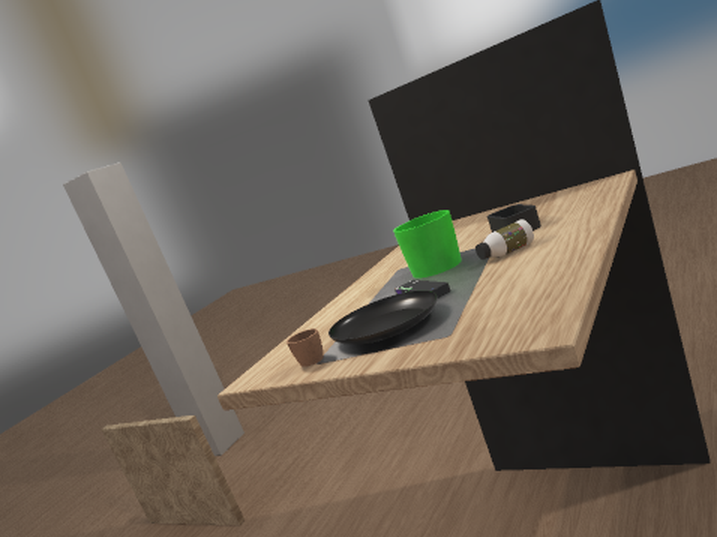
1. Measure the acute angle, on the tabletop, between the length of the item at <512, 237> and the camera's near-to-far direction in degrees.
73
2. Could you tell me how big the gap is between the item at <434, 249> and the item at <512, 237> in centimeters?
5.8
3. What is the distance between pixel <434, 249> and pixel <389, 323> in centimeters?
24.9
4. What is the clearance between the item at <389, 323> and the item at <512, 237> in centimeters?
16.8
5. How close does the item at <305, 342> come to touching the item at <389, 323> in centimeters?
1.6
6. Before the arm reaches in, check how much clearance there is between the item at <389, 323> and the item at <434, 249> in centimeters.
15.5
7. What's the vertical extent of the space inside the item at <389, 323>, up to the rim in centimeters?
2.0
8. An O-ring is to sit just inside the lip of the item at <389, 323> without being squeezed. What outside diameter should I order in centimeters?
17.9
